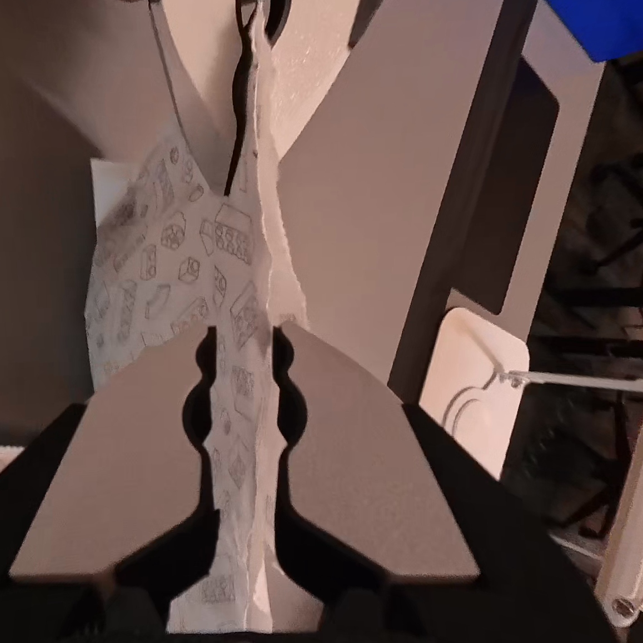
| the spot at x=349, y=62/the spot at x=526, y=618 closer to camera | The spot at x=526, y=618. |
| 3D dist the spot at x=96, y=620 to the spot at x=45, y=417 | 9.0 in. |
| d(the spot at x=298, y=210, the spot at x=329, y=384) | 10.7 in. |
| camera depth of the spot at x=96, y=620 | 2.2 in. |
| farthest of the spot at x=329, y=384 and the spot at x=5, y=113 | The spot at x=5, y=113. |
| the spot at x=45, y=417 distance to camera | 9.4 in. |
